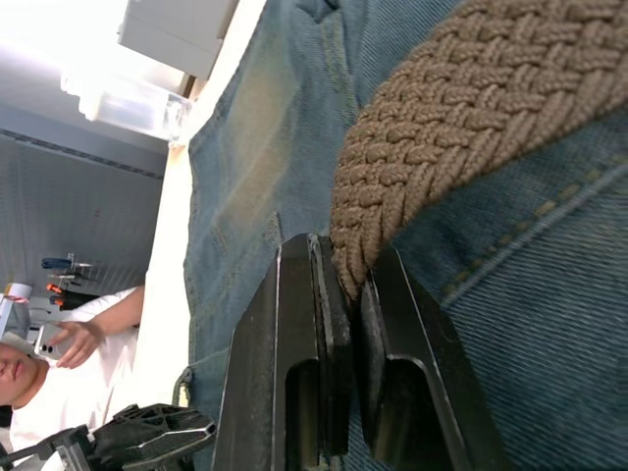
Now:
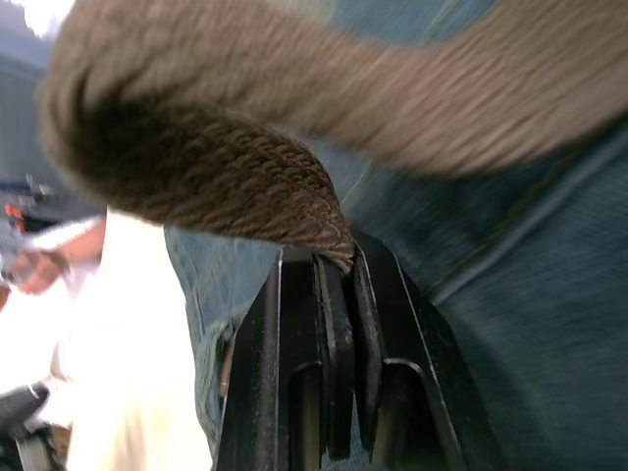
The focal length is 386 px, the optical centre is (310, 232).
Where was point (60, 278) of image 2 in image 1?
[96, 349]
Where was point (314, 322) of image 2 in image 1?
on the gripper
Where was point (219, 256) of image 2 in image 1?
hidden
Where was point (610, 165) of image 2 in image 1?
out of view
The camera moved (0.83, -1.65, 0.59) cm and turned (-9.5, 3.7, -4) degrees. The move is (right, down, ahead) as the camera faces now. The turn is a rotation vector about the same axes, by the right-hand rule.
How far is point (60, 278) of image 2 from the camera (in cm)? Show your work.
Match in image 1: (96, 349)
Lens distortion: small
Corrected for the turn = (96, 349) rotated by (9.5, -3.7, 4) degrees = (64, 269)
Parallax in y = 269 - 278 = -9 px, too small to triangulate
Estimated depth ~ 88.1 cm
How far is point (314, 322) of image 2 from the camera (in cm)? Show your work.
Match in image 1: it moves with the camera, so can't triangulate
Estimated depth ~ 6.2 cm
